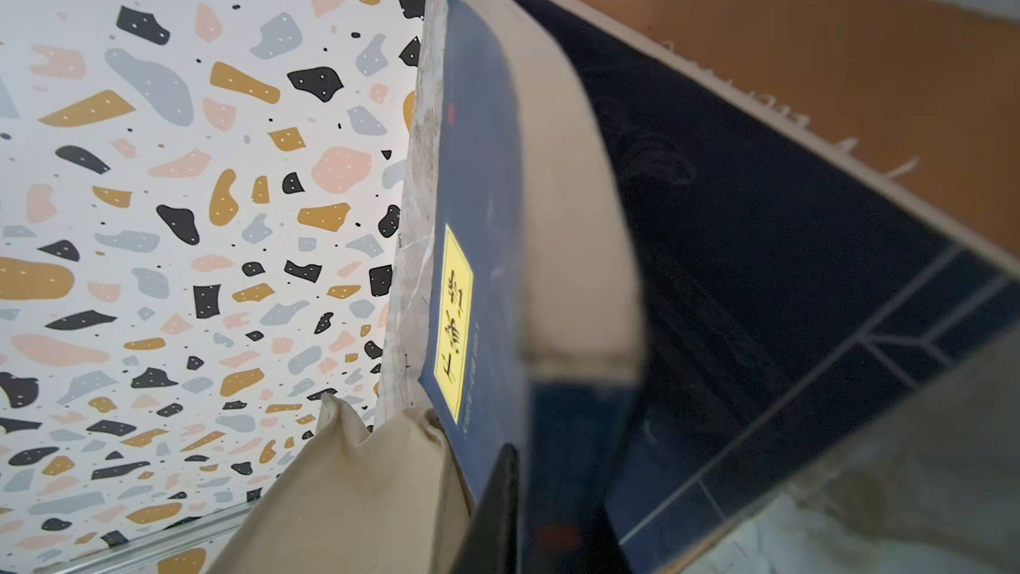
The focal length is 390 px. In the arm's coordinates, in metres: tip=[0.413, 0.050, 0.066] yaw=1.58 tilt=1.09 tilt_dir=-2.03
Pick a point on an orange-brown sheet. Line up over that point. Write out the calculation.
Orange-brown sheet: pixel (836, 74)
Where the gripper would land: (683, 413)
Gap right in the picture ≈ 0.045 m
Gap up in the picture ≈ 0.080 m
Picture right, in the arm's axes = (cos(yaw), sin(yaw)) = (cos(1.58), sin(1.58)) = (-0.009, 1.000)
Picture up, in the arm's axes = (-sin(yaw), cos(yaw)) = (-1.000, -0.009)
Move = gap right · picture right + gap up · picture up = 0.045 · (-0.009, 1.000) + 0.080 · (-1.000, -0.009) = (-0.080, 0.044) m
Target = tip + move = (0.413, 0.050) + (-0.080, 0.044) = (0.333, 0.094) m
Length of the move = √((-0.080)² + 0.044²) = 0.091 m
Lined up before the move (within 0.02 m)? 0.091 ≥ 0.02, so no
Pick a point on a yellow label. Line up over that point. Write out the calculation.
Yellow label: pixel (455, 326)
Where the gripper would land: (683, 413)
Gap right in the picture ≈ -0.065 m
Gap up in the picture ≈ 0.017 m
Picture right, in the arm's axes = (cos(yaw), sin(yaw)) = (cos(1.58), sin(1.58)) = (-0.009, 1.000)
Picture up, in the arm's axes = (-sin(yaw), cos(yaw)) = (-1.000, -0.009)
Move = gap right · picture right + gap up · picture up = -0.065 · (-0.009, 1.000) + 0.017 · (-1.000, -0.009) = (-0.016, -0.065) m
Target = tip + move = (0.413, 0.050) + (-0.016, -0.065) = (0.397, -0.015) m
Length of the move = √((-0.016)² + (-0.065)²) = 0.067 m
Lined up before the move (within 0.02 m)? 0.067 ≥ 0.02, so no
